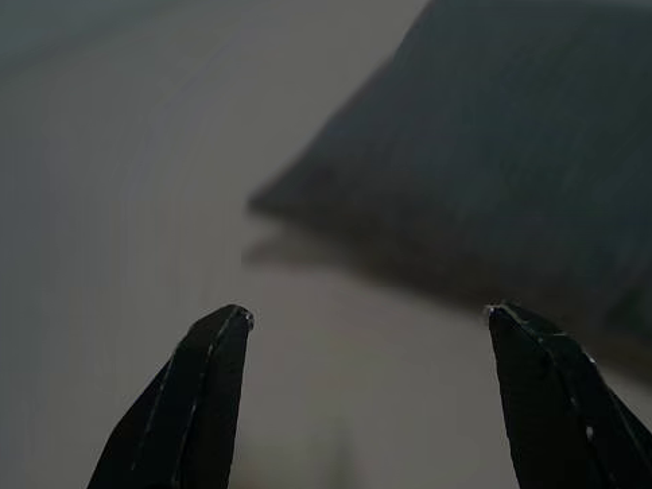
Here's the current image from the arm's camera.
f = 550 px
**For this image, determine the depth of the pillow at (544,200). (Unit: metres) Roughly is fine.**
About 0.26 metres.

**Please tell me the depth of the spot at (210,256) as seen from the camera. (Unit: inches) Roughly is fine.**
The camera is 17 inches from the spot at (210,256).

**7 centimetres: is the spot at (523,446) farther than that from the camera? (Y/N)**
Y

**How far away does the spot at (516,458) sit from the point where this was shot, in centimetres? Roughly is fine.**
Maybe 9 centimetres.

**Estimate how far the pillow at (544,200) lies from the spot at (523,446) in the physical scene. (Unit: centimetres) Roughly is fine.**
Around 19 centimetres.

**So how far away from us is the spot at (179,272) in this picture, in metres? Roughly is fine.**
The depth is 0.43 metres.

